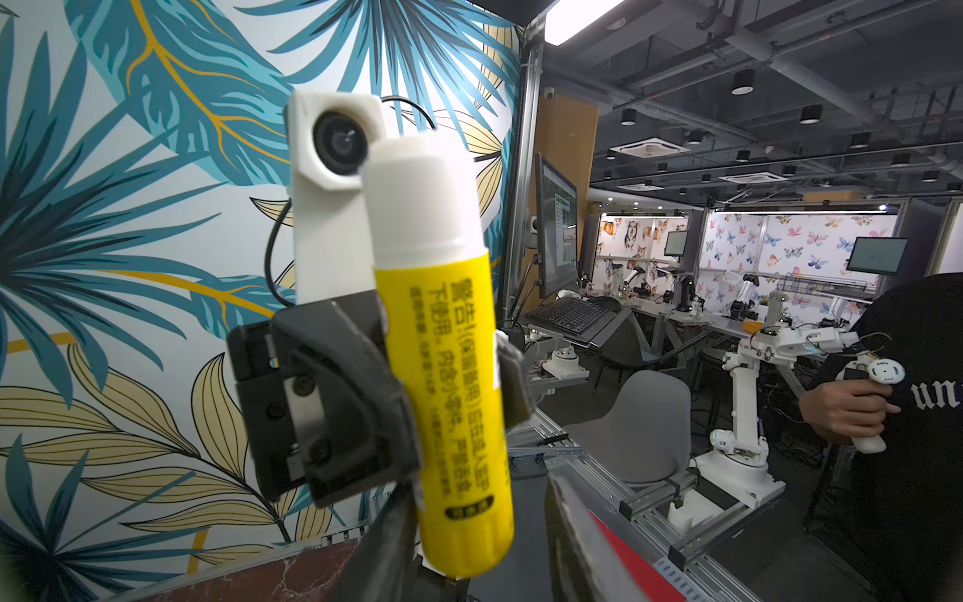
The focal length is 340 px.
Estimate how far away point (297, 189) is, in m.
0.123
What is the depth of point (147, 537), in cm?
55.8
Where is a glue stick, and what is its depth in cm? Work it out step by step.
Position in the image: (433, 270)
Edge pixels: (411, 135), (479, 573)
Span in pixels = √((479 - 411)² + (573 - 135)²) = 443 px
True span ≈ 8.5 cm
Distance = focal length · true span / span in pixels = 340 · 8.5 / 443 = 6.5 cm
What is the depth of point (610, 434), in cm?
121.2
